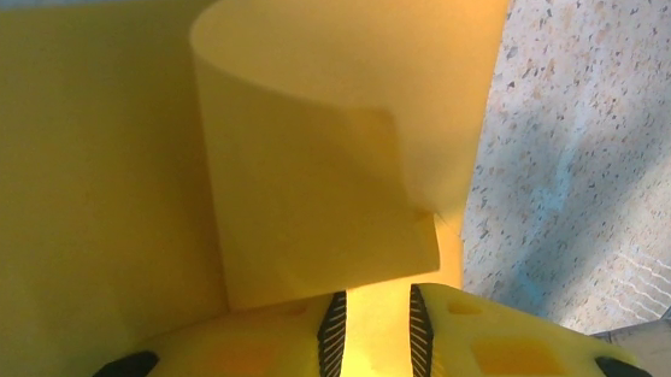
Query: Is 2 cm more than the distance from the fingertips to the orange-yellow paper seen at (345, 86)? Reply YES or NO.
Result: NO
